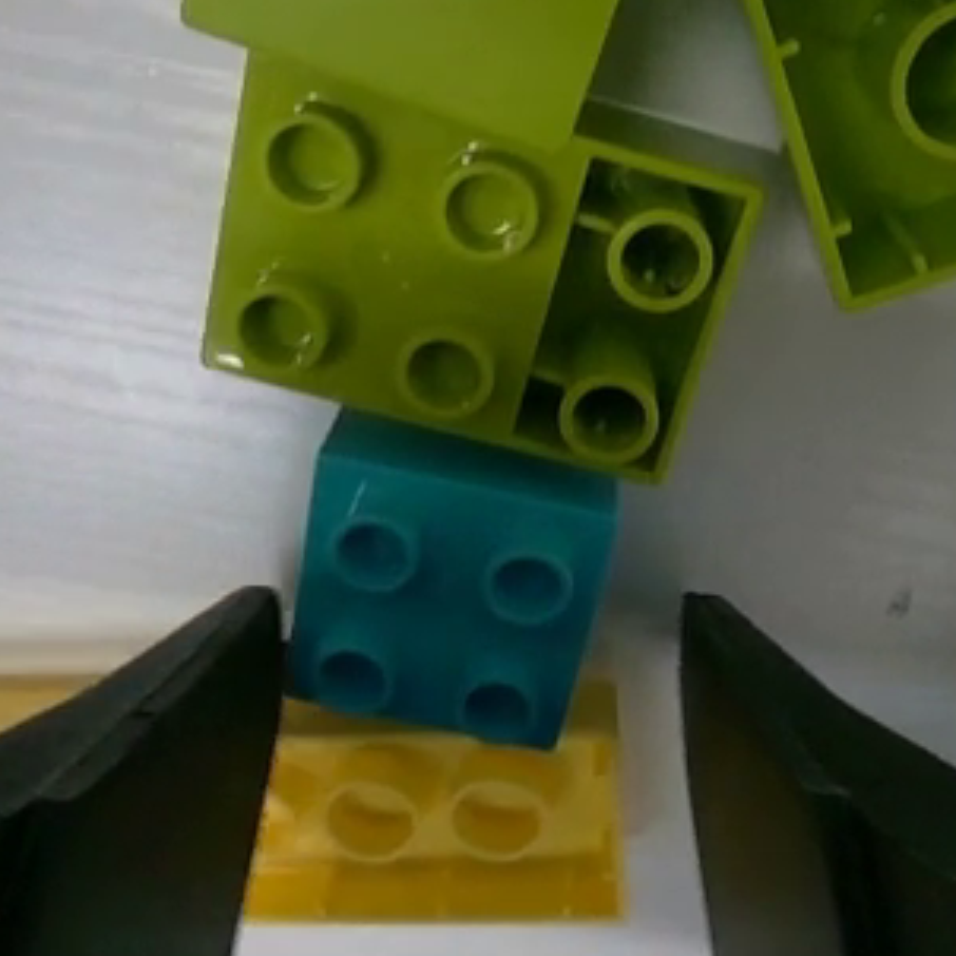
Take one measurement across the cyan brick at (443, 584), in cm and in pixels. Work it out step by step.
Actual size ≈ 3.1 cm
Endpoints: (303, 550), (592, 622)
Apparent size = √((592 − 303)² + (622 − 550)²) = 298 px
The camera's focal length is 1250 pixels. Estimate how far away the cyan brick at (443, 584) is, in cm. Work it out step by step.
Distance from the camera = focal length × actual size / apparent size = 1250 × 3.1 / 298 = 13.0 cm
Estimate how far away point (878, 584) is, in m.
0.15
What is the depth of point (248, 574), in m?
0.15
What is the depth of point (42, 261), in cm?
13.7
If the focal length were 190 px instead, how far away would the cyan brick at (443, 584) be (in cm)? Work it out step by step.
Distance from the camera = focal length × actual size / apparent size = 190 × 3.1 / 298 = 2.0 cm
